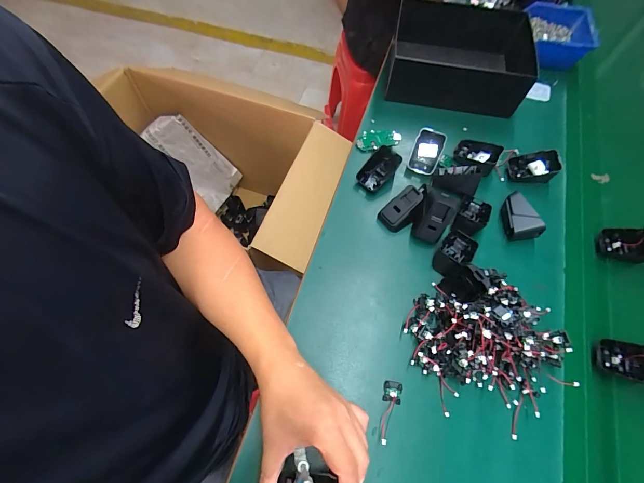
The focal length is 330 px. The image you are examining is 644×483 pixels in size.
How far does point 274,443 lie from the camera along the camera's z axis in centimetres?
32.1

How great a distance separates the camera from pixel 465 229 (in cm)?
48.0

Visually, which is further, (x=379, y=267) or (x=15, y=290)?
(x=379, y=267)

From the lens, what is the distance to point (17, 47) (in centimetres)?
20.3

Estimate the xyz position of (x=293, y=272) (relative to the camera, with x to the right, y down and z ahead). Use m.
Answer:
(-0.055, 0.060, 0.632)

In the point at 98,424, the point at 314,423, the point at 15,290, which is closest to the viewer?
the point at 15,290

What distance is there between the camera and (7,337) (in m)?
0.20

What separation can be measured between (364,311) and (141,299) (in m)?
0.27

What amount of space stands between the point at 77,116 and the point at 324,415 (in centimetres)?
32.8

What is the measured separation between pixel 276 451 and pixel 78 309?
8.65 inches

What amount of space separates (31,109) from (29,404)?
19.0 cm

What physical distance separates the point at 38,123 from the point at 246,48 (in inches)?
61.89

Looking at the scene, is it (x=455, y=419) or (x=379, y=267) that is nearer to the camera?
(x=455, y=419)

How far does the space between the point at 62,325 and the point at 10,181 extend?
100mm

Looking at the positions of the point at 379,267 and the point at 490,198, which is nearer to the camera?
the point at 379,267

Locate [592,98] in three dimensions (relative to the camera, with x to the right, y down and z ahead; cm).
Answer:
(51.0, -27.0, 61.8)

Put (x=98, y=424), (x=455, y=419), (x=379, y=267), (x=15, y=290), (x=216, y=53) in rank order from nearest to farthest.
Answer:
(x=15, y=290), (x=98, y=424), (x=455, y=419), (x=379, y=267), (x=216, y=53)

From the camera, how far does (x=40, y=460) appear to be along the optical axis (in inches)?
8.67

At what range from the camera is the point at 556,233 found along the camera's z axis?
1.612 ft

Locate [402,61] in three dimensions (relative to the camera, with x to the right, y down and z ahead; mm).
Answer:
(131, -292, 532)

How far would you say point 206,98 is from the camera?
77.5 centimetres

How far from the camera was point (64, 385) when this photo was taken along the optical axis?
0.762ft

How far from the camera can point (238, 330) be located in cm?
37.7
